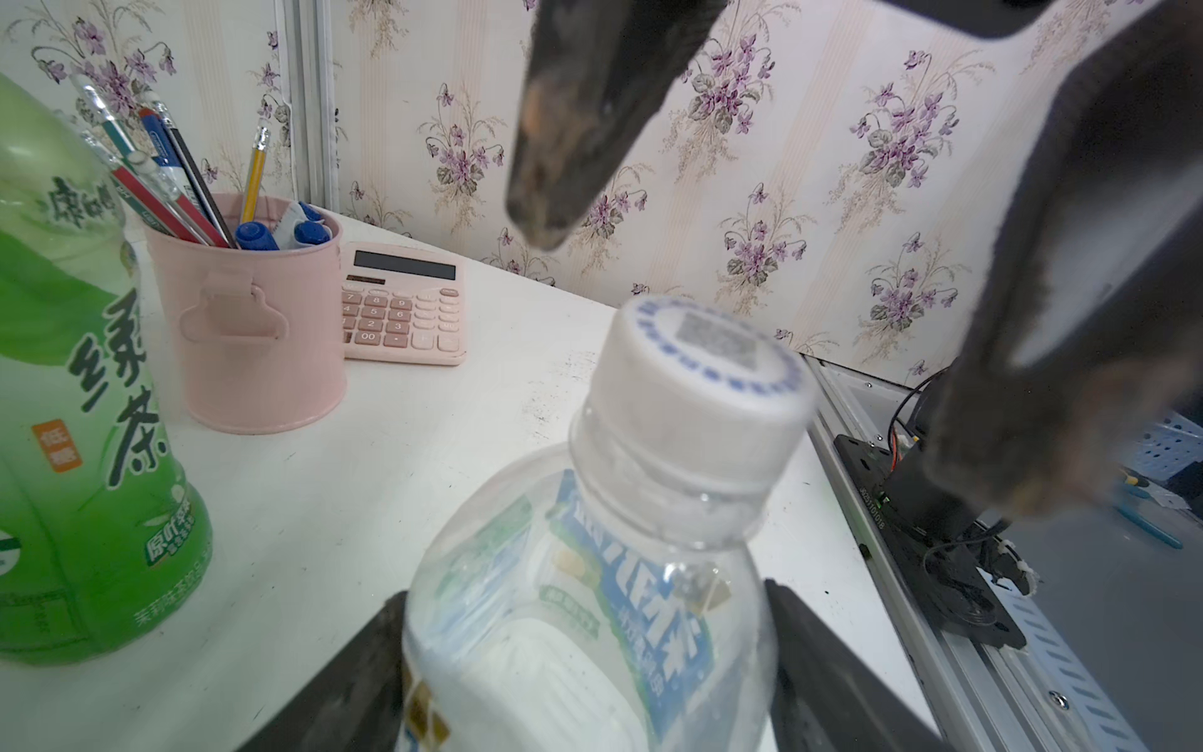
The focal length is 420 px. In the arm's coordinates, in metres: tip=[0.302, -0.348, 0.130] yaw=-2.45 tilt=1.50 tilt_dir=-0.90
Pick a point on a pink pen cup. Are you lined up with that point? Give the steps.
Pink pen cup: pixel (255, 331)
Spot straight below the gripper: below the picture
Error right in the picture ≈ -0.179 m
Error up in the picture ≈ 0.156 m
Picture right, in the arm's axes = (cos(yaw), sin(yaw)) = (cos(-2.45), sin(-2.45)) = (-0.770, -0.638)
Picture up, in the arm's axes = (-sin(yaw), cos(yaw)) = (0.638, -0.770)
Move = error right × picture right + error up × picture up = -0.179 × (-0.770, -0.638) + 0.156 × (0.638, -0.770) = (0.237, -0.006) m
Goal = tip + move = (0.302, -0.348) + (0.237, -0.006) = (0.539, -0.354) m
Distance to move = √(0.237² + (-0.006)²) = 0.237 m
Lined up (within 0.02 m)? 0.237 ≥ 0.02, so no
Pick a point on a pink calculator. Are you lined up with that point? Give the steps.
Pink calculator: pixel (399, 314)
Spot straight below the gripper: below the picture
Error right in the picture ≈ -0.156 m
Error up in the picture ≈ 0.303 m
Picture right, in the arm's axes = (cos(yaw), sin(yaw)) = (cos(-2.45), sin(-2.45)) = (-0.770, -0.638)
Picture up, in the arm's axes = (-sin(yaw), cos(yaw)) = (0.638, -0.770)
Move = error right × picture right + error up × picture up = -0.156 × (-0.770, -0.638) + 0.303 × (0.638, -0.770) = (0.313, -0.134) m
Goal = tip + move = (0.302, -0.348) + (0.313, -0.134) = (0.615, -0.482) m
Distance to move = √(0.313² + (-0.134)²) = 0.340 m
Lined up (within 0.02 m)? 0.340 ≥ 0.02, so no
